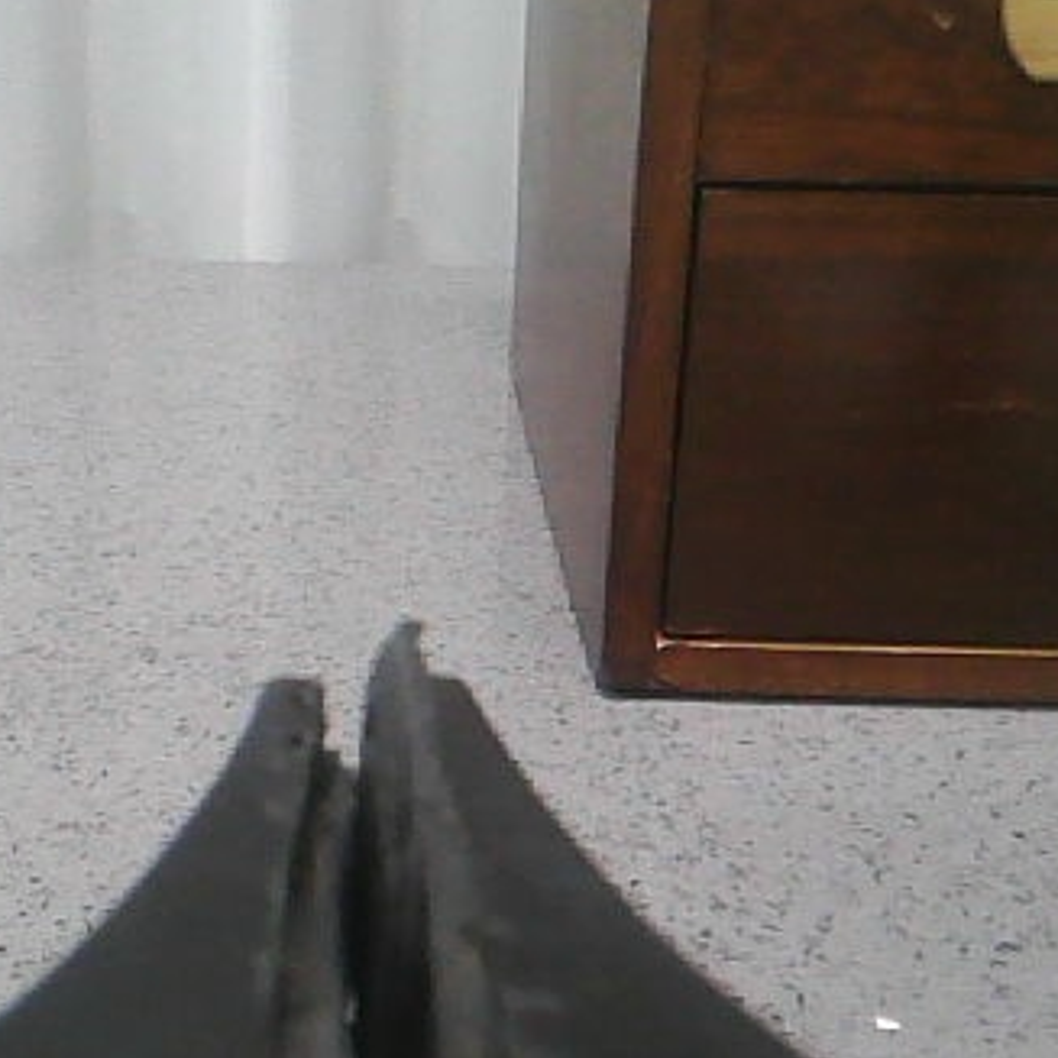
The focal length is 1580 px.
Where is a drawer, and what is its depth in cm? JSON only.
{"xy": [1011, 422], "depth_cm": 33.3}
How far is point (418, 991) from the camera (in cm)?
8.8
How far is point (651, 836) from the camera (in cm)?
30.3
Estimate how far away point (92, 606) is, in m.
0.40
